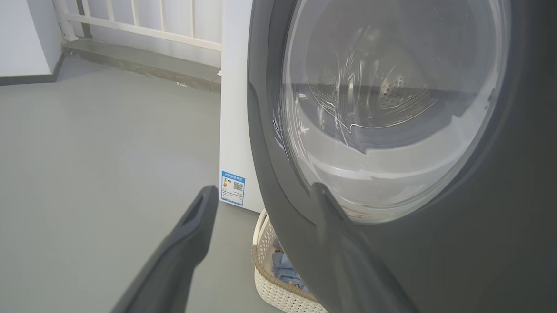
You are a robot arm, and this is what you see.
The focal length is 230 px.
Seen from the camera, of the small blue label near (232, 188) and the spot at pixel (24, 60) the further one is the spot at pixel (24, 60).
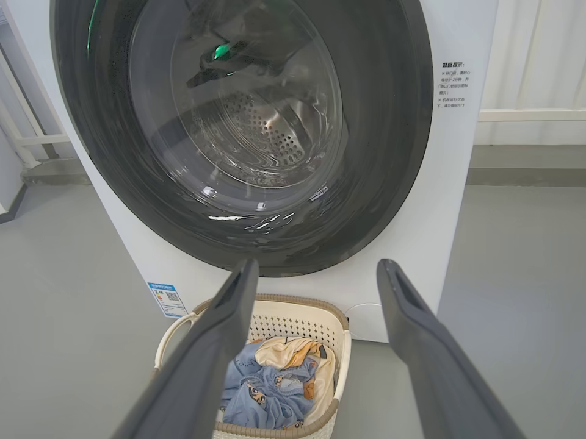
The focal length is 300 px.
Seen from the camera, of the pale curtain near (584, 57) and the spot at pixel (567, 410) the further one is the pale curtain near (584, 57).
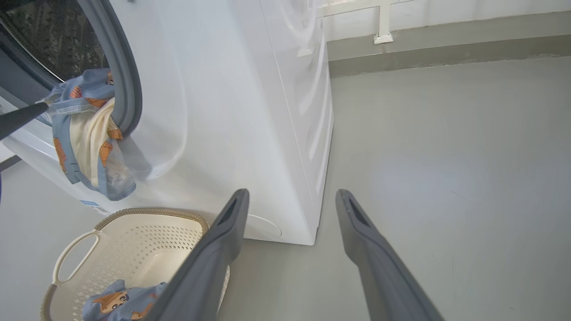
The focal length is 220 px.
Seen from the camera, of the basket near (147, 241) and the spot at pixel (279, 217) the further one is the basket near (147, 241).
